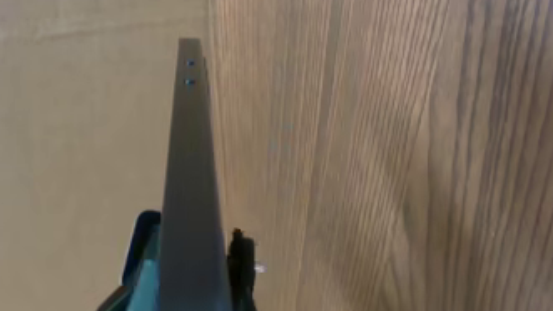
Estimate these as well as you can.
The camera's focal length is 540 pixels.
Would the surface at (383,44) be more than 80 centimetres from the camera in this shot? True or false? False.
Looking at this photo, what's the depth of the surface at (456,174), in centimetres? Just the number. 34.9
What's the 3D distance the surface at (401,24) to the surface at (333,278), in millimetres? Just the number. 225
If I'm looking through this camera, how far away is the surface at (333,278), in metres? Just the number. 0.474
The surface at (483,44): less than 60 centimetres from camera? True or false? True.
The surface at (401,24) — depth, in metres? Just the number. 0.353
